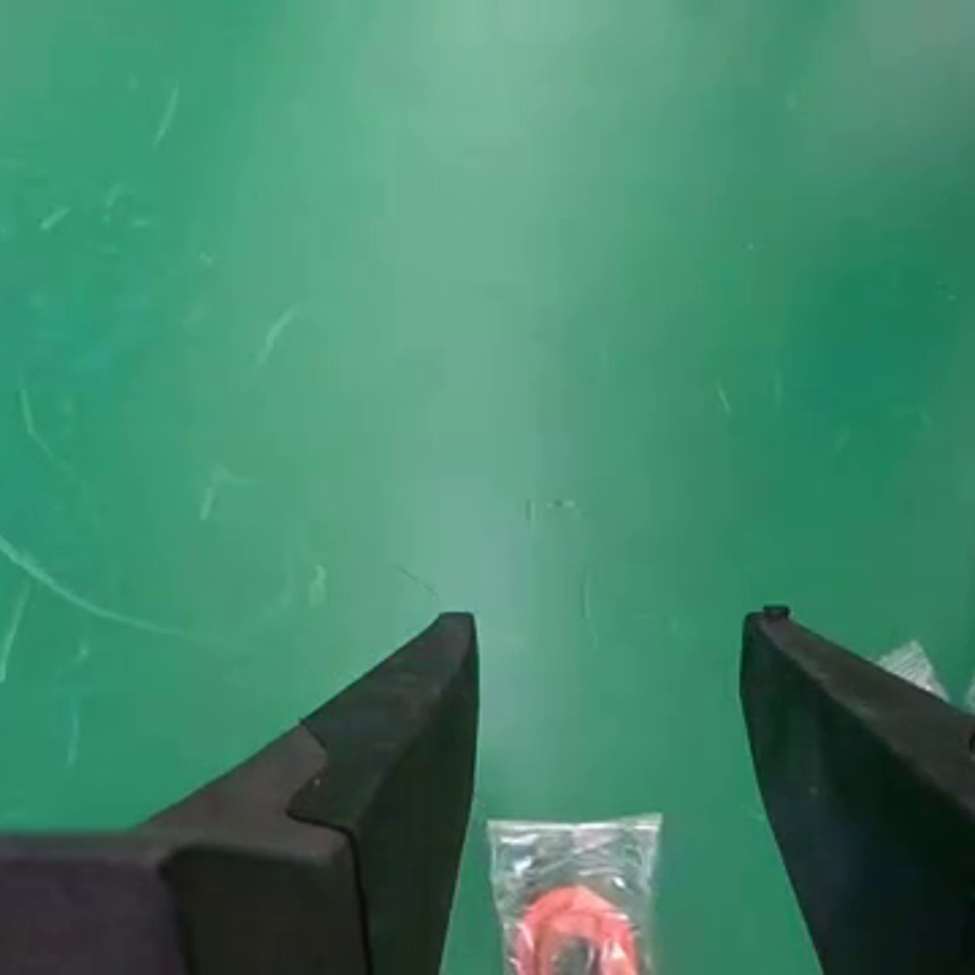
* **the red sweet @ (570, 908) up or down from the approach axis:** down
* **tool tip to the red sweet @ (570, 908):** 4 inches
